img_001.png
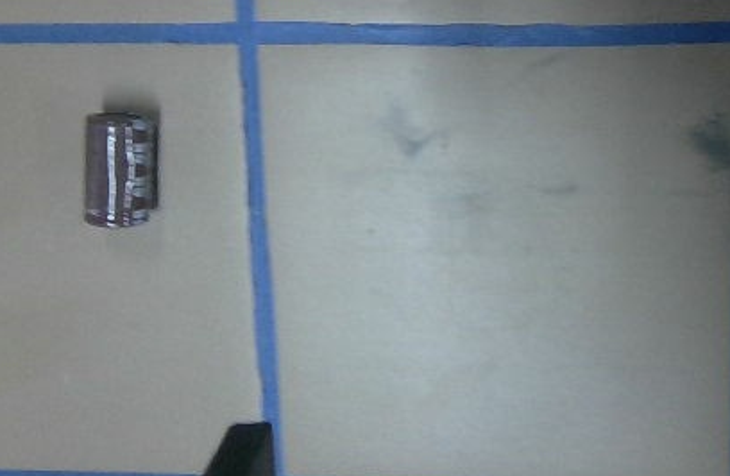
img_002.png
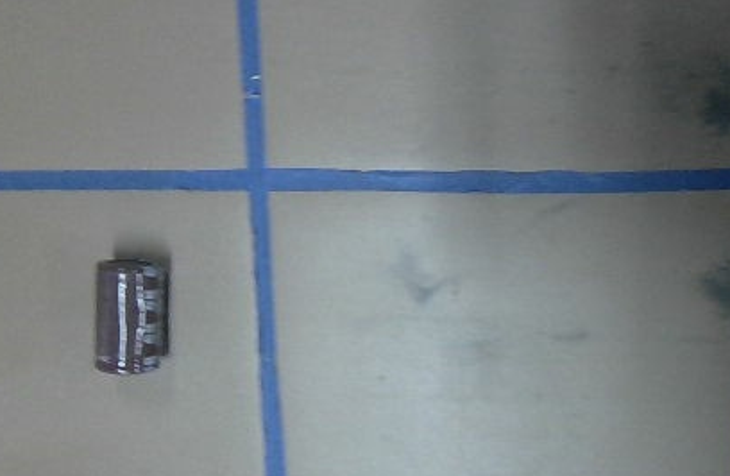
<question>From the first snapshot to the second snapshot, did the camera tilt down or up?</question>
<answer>Up.</answer>
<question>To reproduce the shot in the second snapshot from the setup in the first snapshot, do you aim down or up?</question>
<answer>Up.</answer>
